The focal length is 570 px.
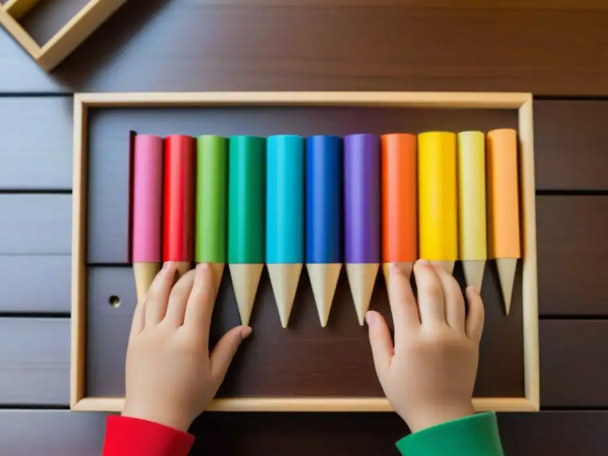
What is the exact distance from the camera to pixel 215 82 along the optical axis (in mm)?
509

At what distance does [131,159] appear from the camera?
50 centimetres

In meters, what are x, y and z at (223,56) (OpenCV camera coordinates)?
(-0.07, -0.15, 0.51)

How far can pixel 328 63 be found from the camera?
0.51 meters

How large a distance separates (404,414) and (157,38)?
384 mm

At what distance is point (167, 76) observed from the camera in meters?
0.51

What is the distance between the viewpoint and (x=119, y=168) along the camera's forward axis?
50cm

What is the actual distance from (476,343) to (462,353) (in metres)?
0.02

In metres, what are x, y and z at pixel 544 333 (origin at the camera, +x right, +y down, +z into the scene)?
(0.21, 0.09, 0.50)

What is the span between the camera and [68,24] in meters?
0.48

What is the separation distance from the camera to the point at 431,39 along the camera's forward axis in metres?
0.52

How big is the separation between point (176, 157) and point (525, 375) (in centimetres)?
35

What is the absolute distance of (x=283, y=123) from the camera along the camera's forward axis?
1.65 ft

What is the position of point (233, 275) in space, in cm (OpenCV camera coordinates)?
(-6, 4, 48)

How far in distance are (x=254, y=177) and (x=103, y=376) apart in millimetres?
214

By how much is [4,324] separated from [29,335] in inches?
0.9

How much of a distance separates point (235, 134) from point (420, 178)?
0.16 m

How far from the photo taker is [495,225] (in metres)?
0.48
